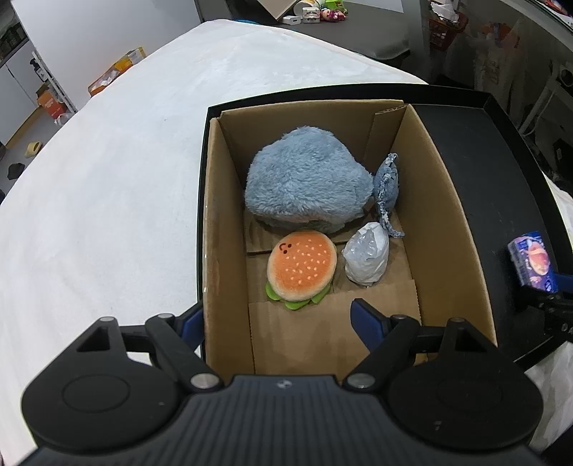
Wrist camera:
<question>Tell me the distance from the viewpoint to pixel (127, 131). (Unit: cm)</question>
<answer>~35.4 cm</answer>
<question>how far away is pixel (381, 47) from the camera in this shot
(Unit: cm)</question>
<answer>~42.7 cm</answer>
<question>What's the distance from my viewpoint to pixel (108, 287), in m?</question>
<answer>~0.246 m</answer>
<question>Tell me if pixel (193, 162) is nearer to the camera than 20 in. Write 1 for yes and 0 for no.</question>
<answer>1</answer>
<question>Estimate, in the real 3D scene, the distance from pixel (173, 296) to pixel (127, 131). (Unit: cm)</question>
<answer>~29.9 cm</answer>
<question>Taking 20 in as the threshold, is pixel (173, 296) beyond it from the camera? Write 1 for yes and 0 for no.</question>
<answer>0</answer>
